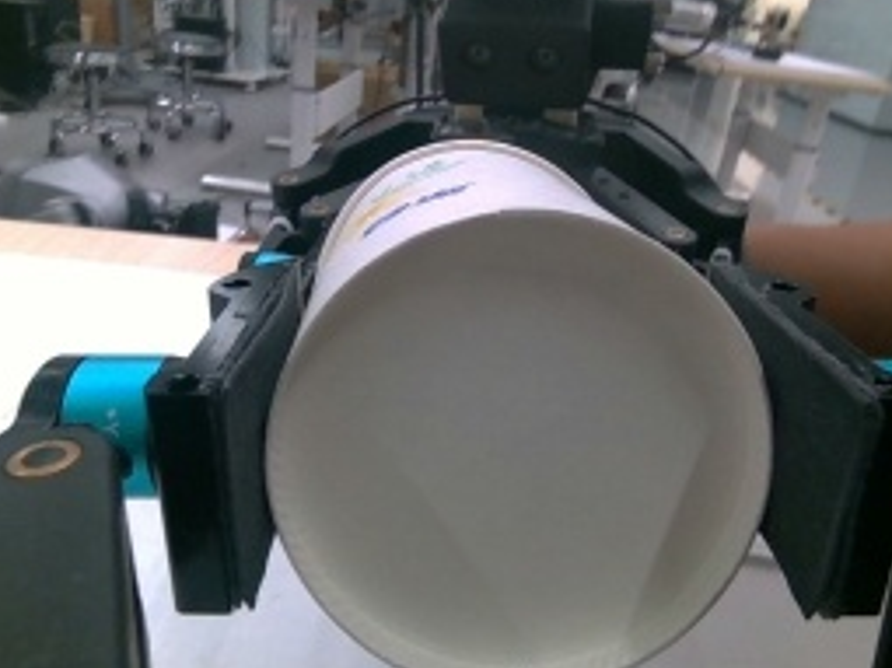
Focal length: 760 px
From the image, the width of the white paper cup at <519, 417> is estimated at 56 millimeters.
